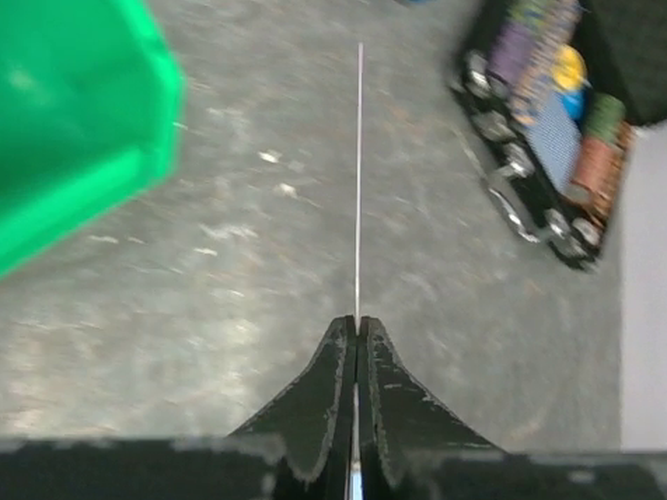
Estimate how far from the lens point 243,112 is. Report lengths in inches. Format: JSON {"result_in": 15.1}
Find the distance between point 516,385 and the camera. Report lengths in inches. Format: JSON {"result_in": 23.9}
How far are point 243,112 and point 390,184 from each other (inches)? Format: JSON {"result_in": 5.6}
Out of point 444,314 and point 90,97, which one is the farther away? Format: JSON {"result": "point 444,314"}
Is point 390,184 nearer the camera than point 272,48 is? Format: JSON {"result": false}
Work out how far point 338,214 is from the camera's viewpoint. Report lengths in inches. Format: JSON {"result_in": 17.2}
